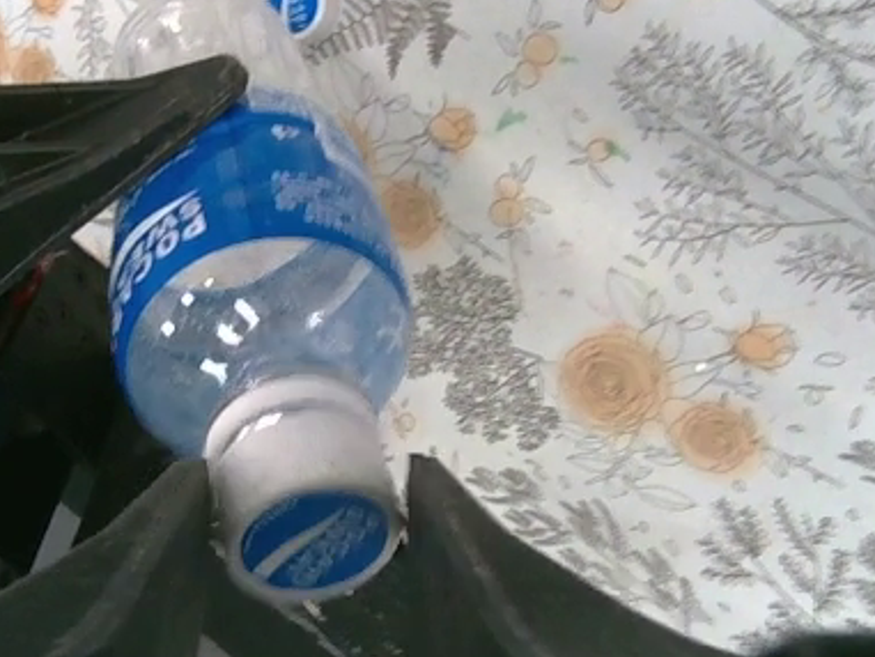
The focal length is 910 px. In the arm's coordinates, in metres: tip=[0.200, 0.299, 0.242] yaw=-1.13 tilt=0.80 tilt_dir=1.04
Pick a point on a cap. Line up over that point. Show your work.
Cap: pixel (295, 449)
Spot straight below the gripper: (309, 477)
Offset right in the image ≈ 0.000 m
Offset up in the image ≈ 0.007 m
Image right, in the arm's axes = (cos(yaw), sin(yaw)) = (cos(-1.13), sin(-1.13)) = (0.427, -0.904)
Image up, in the arm's axes = (-sin(yaw), cos(yaw)) = (0.904, 0.427)
Move = offset right × image right + offset up × image up = 0.000 × (0.427, -0.904) + 0.007 × (0.904, 0.427) = (0.006, 0.003) m
Goal = tip + move = (0.200, 0.299) + (0.006, 0.003) = (0.206, 0.302) m
Length of the move = √(0.006² + 0.003²) = 0.007 m
Lined up to begin with (within 0.02 m)? 0.007 < 0.02, so yes
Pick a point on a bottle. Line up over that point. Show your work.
Bottle: pixel (258, 292)
Spot straight below the gripper: (309, 477)
Offset right in the image ≈ -0.022 m
Offset up in the image ≈ 0.027 m
Image right, in the arm's axes = (cos(yaw), sin(yaw)) = (cos(-1.13), sin(-1.13)) = (0.427, -0.904)
Image up, in the arm's axes = (-sin(yaw), cos(yaw)) = (0.904, 0.427)
Move = offset right × image right + offset up × image up = -0.022 × (0.427, -0.904) + 0.027 × (0.904, 0.427) = (0.015, 0.031) m
Goal = tip + move = (0.200, 0.299) + (0.015, 0.031) = (0.215, 0.330) m
Length of the move = √(0.015² + 0.031²) = 0.034 m
Lined up to begin with (within 0.02 m)? 0.034 ≥ 0.02, so no
